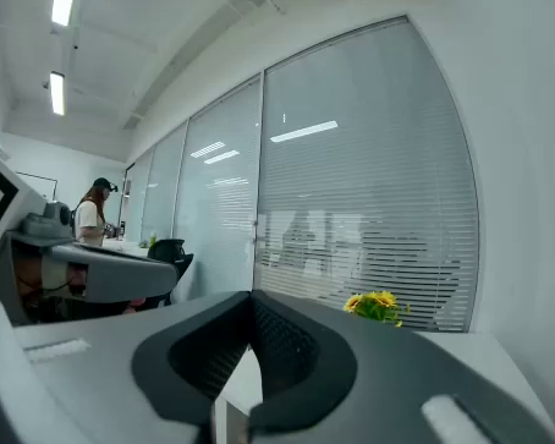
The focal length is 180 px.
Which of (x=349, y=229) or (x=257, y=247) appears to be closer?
(x=349, y=229)

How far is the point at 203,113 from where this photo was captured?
5.176 feet

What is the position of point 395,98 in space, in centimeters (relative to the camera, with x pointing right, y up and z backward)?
(56.6, 54.4, -68.4)

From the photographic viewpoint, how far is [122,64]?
160.4cm

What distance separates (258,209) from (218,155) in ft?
2.09

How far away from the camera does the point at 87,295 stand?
85mm

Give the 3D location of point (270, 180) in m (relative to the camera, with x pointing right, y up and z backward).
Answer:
(-0.037, 0.244, -1.065)

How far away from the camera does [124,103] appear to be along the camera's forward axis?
244.3cm

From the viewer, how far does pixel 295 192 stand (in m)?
0.97

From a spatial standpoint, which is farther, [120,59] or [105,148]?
[105,148]

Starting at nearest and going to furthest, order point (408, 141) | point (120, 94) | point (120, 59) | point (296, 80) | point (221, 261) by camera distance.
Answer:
point (408, 141)
point (296, 80)
point (221, 261)
point (120, 59)
point (120, 94)

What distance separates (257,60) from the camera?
1179mm

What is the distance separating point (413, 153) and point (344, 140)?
321mm

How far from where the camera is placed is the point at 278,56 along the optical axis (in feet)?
3.48

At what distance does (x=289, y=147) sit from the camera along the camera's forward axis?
1004mm

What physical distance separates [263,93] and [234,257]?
3.813 ft

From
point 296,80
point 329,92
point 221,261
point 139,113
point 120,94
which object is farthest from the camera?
point 139,113

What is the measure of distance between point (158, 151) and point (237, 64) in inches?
69.42

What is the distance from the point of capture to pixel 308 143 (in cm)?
93.8

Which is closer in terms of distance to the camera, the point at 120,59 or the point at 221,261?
the point at 221,261

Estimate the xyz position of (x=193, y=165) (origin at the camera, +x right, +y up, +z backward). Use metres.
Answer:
(-0.793, 0.532, -1.584)

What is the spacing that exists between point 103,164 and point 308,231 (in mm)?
4898

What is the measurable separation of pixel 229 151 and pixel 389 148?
105.2cm
